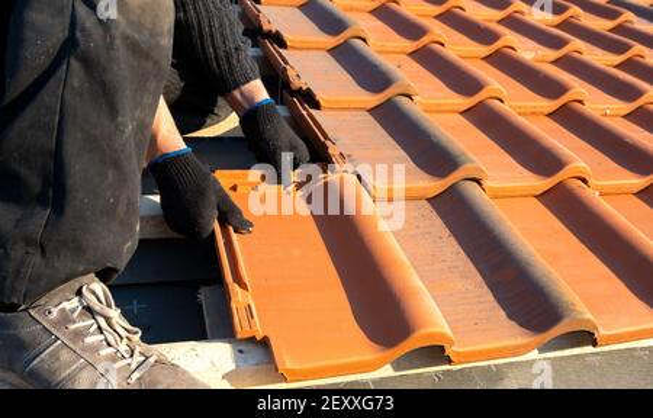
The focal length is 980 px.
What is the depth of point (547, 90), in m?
1.989
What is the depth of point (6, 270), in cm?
120.7
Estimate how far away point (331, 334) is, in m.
1.302
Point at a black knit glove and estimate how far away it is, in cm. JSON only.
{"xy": [195, 198], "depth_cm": 141.6}
